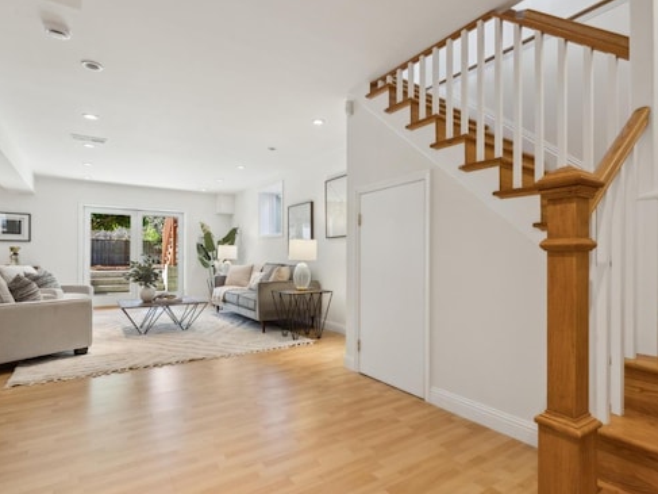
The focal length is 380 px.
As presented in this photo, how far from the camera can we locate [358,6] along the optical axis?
2361mm

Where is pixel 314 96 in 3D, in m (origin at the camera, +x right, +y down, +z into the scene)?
(-0.12, -1.42, 3.70)

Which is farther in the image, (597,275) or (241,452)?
(241,452)

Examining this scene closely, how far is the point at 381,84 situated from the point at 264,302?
3261 millimetres

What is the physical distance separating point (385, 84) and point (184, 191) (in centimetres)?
669

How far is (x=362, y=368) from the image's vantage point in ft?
11.1

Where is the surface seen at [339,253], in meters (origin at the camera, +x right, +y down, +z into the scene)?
(0.17, 0.10, 5.27)

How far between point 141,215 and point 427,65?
705cm

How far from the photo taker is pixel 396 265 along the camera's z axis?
3.05 metres

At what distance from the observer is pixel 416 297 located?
2830 millimetres

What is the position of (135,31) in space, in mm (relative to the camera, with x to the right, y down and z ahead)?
(-1268, -1423, 2727)

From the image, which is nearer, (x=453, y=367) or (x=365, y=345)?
(x=453, y=367)

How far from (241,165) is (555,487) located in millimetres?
6136

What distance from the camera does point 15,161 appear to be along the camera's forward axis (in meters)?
5.43

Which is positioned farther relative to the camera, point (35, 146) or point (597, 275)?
point (35, 146)

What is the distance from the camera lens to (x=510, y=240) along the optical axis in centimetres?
217

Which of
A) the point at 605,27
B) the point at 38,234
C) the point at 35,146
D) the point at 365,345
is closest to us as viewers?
the point at 605,27

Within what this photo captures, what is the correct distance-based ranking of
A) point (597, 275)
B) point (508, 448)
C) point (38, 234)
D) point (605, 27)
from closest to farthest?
point (597, 275) → point (508, 448) → point (605, 27) → point (38, 234)

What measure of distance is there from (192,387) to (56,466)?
116 centimetres

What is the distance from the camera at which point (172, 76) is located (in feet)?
11.1

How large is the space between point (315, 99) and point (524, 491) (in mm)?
3479

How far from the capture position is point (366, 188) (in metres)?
3.35

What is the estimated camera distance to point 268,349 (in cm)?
430
